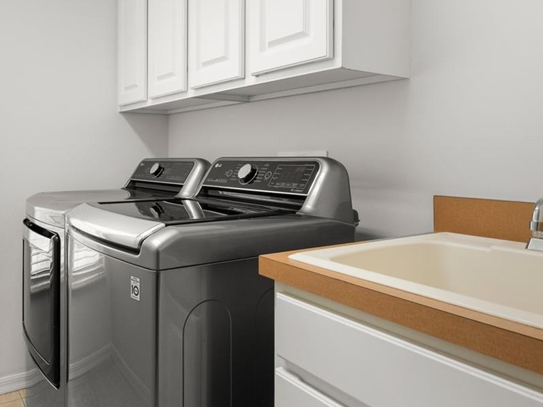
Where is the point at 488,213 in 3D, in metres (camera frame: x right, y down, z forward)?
(0.57, 0.02, 1.38)

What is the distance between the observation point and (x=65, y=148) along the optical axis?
2.40m

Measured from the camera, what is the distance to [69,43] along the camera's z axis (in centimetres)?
235

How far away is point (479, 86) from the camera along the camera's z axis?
4.61 ft

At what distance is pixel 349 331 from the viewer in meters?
0.87

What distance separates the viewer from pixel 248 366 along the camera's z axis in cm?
131

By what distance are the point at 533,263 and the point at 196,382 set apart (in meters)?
0.82

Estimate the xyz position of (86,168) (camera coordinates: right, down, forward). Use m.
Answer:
(-1.04, -0.19, 2.49)

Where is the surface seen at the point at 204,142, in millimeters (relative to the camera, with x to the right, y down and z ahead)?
(-372, -330, 2474)

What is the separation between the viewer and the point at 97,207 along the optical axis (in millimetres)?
1469

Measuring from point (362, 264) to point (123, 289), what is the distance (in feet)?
1.99

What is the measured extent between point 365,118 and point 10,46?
1.79 metres

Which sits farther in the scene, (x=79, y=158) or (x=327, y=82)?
(x=79, y=158)

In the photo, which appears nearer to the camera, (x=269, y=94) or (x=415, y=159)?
(x=415, y=159)

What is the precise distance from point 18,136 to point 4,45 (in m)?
0.47

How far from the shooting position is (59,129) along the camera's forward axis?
2367mm

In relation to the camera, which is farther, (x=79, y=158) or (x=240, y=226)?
(x=79, y=158)

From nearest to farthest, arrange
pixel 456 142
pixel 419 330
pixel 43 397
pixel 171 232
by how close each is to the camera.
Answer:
pixel 419 330 → pixel 171 232 → pixel 456 142 → pixel 43 397

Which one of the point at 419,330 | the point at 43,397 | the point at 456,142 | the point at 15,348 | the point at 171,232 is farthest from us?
the point at 15,348

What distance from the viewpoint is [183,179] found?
213 centimetres

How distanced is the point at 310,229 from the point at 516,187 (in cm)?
54

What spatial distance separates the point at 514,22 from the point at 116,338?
136cm

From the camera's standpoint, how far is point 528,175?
134cm
